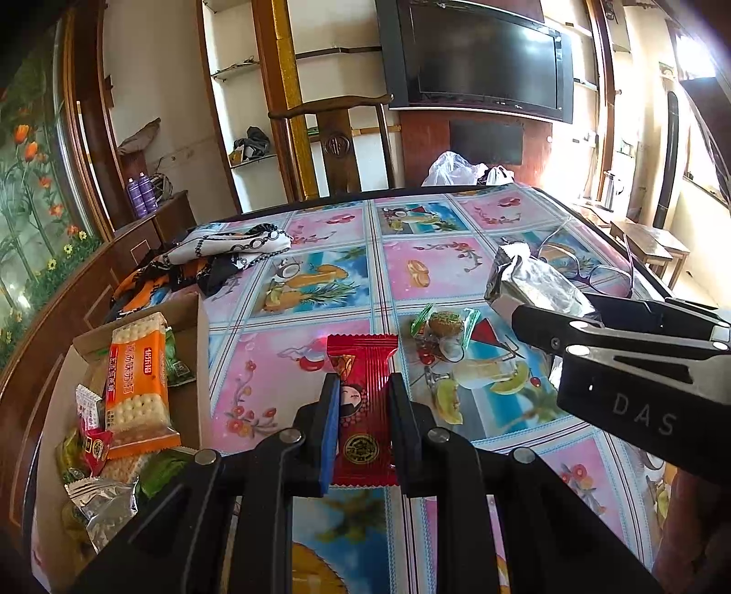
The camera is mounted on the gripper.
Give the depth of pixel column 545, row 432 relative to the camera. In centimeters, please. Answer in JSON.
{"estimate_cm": 14.6}
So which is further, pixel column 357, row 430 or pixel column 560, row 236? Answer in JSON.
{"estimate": "pixel column 560, row 236"}
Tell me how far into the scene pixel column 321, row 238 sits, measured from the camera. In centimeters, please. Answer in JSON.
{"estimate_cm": 40.1}
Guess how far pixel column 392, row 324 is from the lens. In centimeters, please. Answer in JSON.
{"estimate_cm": 24.3}
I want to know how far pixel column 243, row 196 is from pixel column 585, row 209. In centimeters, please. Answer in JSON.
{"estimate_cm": 221.1}
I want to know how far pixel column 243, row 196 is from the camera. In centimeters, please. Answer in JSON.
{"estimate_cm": 129.4}
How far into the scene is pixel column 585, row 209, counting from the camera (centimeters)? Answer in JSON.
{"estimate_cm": 145.1}
